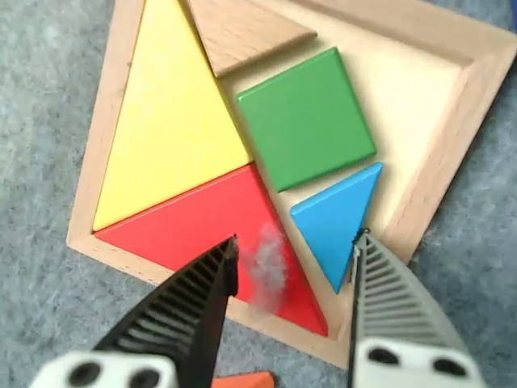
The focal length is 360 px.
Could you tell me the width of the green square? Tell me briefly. Maybe 1.4 inches.
